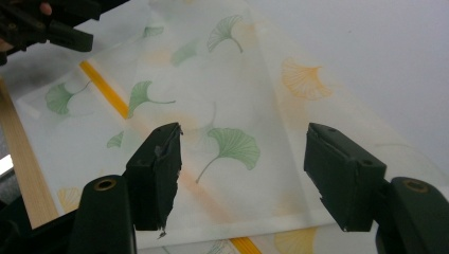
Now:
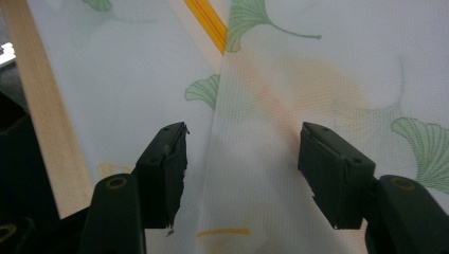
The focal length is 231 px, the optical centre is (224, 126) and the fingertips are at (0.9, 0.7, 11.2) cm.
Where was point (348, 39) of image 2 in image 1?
[189, 99]
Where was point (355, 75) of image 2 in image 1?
[191, 115]
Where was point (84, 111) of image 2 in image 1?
[51, 169]
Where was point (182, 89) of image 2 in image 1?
[105, 142]
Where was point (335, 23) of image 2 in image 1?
[182, 93]
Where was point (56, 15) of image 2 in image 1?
[36, 121]
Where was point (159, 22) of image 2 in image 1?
[94, 113]
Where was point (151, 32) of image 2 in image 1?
[90, 118]
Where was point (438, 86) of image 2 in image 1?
[230, 110]
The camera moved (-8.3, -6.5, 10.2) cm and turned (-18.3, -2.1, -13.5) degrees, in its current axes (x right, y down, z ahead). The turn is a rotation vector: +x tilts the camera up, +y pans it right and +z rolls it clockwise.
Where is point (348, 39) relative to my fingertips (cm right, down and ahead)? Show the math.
In image 1: (189, 99)
Lens distortion: small
Corrected for the turn = (189, 99) rotated by (18.3, 2.1, 13.5) degrees = (212, 12)
Shift in x = 212 − 348 = -136 px
Pixels from centre = 212 − 224 = -12 px
Depth = (focal length × move right − pixels from centre × move ahead) / shift = (231 × (-8.3) − (-12) × 10.2) / (-136) = (-1917.3 − (-122.4)) / (-136) = -1794.9 / (-136) = 13.2 cm
Right of the camera = (x − centre x) × depth / focal length = (348 − 224) × 13.2 / 231 = 7.1 cm
Down from the camera = (y − centre y) × depth / focal length = (39 − 126) × 13.2 / 231 = -5.0 cm
Offset = (right, down, depth) − fingertips = (7.1, -5.0, 13.2) − (0.9, 0.7, 11.2) = (6.2, -5.7, 2.0) cm
Would the fingertips close on that exact spot? no
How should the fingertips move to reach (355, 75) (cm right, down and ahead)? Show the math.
In image 1: (191, 115)
Lens distortion: small
Corrected for the turn = (191, 115) rotated by (18.3, 2.1, 13.5) degrees = (210, 31)
Shift in x = 210 − 355 = -145 px
Pixels from centre = 210 − 224 = -14 px
Depth = (focal length × move right − pixels from centre × move ahead) / shift = (231 × (-8.3) − (-14) × 10.2) / (-145) = (-1917.3 − (-142.8)) / (-145) = -1774.5 / (-145) = 12.2 cm
Right of the camera = (x − centre x) × depth / focal length = (355 − 224) × 12.2 / 231 = 6.9 cm
Down from the camera = (y − centre y) × depth / focal length = (75 − 126) × 12.2 / 231 = -2.7 cm
Offset = (right, down, depth) − fingertips = (6.9, -2.7, 12.2) − (0.9, 0.7, 11.2) = (6.0, -3.4, 1.0) cm
Would the fingertips close on that exact spot? no
